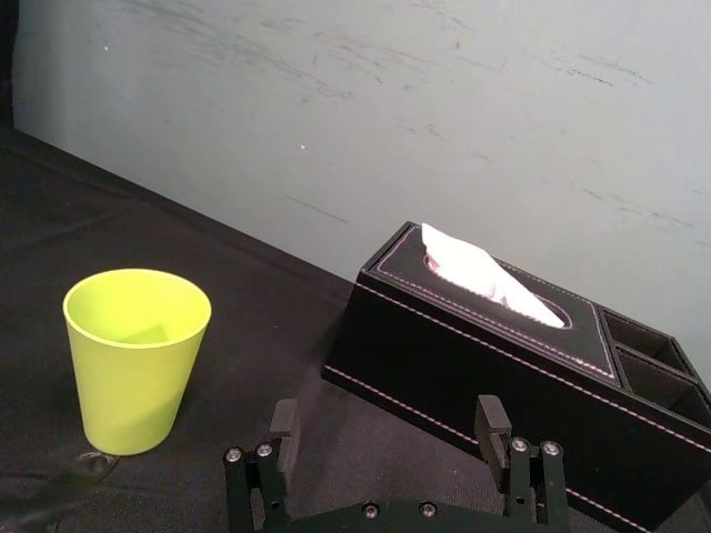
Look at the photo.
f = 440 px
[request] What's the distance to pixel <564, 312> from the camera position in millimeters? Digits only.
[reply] 320
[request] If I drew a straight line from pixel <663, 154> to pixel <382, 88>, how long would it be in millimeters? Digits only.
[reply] 374
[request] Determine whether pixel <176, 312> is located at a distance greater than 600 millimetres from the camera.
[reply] no
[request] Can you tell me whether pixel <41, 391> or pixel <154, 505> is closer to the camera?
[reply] pixel <154, 505>
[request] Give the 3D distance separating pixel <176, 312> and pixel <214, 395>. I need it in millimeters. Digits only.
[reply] 71
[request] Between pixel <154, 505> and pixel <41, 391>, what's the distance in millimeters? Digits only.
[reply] 98
